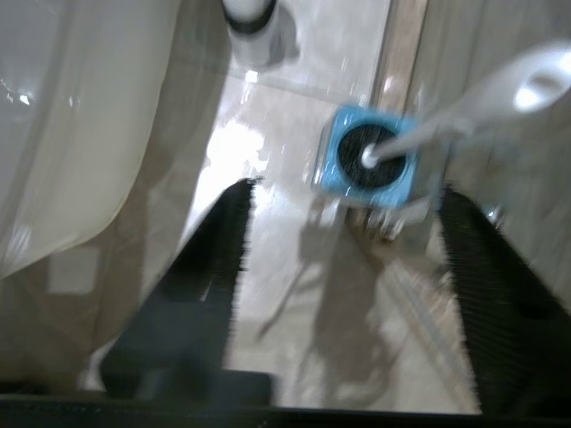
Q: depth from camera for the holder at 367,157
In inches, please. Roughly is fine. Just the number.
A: 17
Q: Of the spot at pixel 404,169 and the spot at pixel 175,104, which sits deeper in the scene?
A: spot at pixel 175,104
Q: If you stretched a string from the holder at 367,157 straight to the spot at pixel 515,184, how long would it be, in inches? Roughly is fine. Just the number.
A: 12
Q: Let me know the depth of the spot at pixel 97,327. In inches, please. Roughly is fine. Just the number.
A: 24
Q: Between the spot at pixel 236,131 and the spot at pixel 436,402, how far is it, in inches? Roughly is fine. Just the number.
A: 22
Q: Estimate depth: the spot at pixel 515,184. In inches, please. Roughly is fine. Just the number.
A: 23
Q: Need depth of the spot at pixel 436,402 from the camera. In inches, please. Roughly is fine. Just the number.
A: 25
